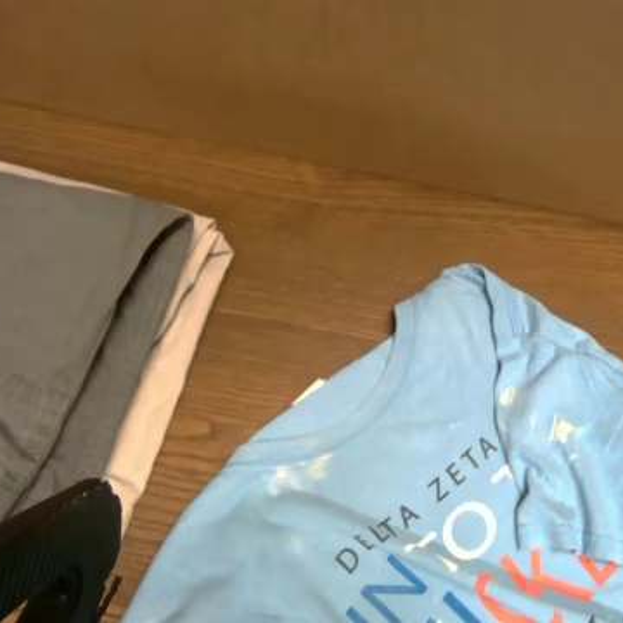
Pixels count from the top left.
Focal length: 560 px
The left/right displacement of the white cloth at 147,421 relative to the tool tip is 168 mm left.
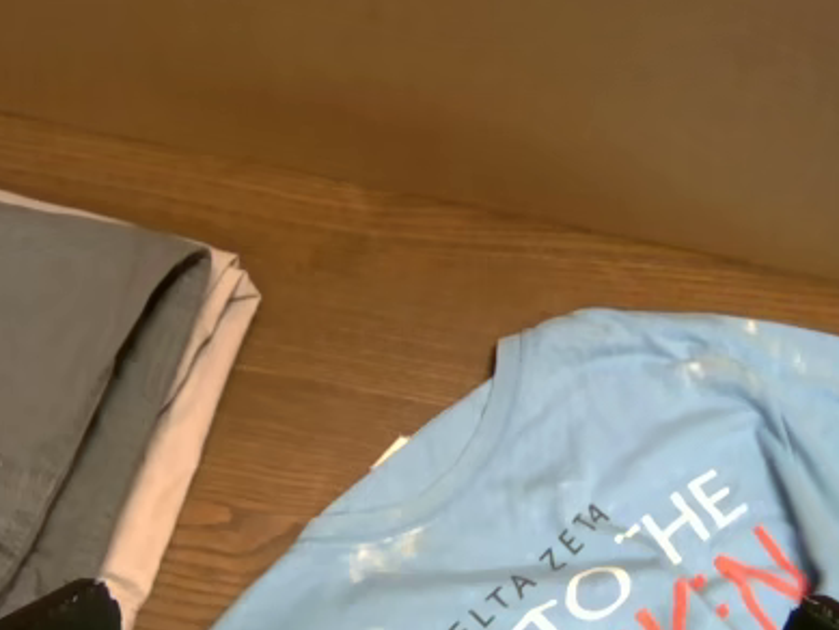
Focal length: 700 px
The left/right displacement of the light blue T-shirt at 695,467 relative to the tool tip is 153 mm right.
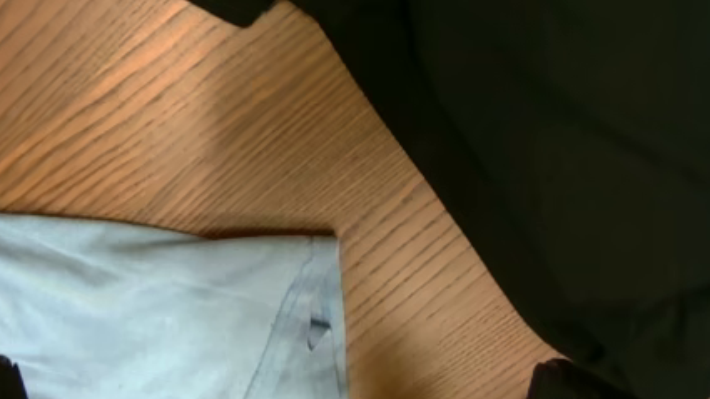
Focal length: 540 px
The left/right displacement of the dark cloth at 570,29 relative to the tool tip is 165 mm right.
